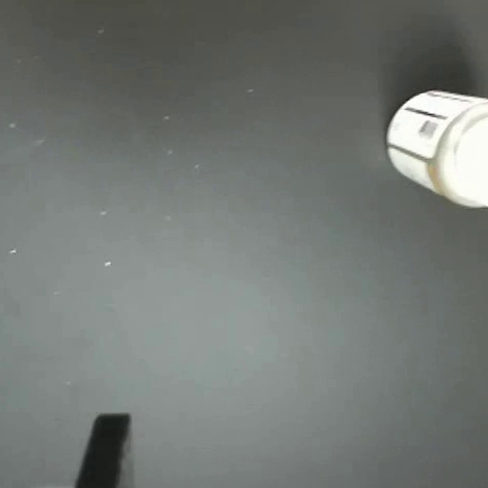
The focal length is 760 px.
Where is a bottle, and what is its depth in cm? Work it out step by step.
Pixel: (470, 151)
Edges: (462, 205), (479, 97)
Span in pixels = sqrt((479 - 462)^2 + (205 - 97)^2) = 109 px
Actual span ≈ 5.2 cm
Depth = focal length * actual span / span in pixels = 760 * 5.2 / 109 = 36.3 cm
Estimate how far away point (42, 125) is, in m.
0.428
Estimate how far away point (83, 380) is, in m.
0.493
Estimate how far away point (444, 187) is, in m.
0.373
